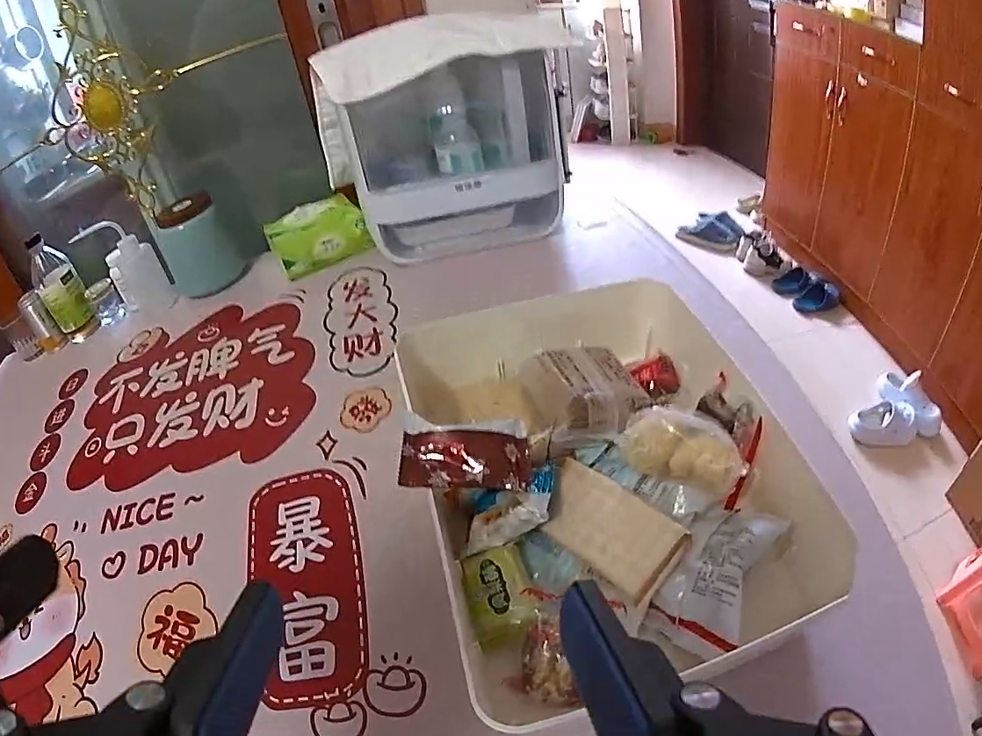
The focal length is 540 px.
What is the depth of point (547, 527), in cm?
32.9
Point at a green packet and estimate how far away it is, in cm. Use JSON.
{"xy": [494, 587], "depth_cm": 32.3}
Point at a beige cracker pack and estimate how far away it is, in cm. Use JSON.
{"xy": [613, 538], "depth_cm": 29.8}
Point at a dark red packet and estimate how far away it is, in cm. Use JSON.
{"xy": [464, 459], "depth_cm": 31.1}
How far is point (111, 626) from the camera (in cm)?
38.0
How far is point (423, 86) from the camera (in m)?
0.480
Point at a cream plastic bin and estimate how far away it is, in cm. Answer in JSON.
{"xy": [797, 477], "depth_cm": 27.5}
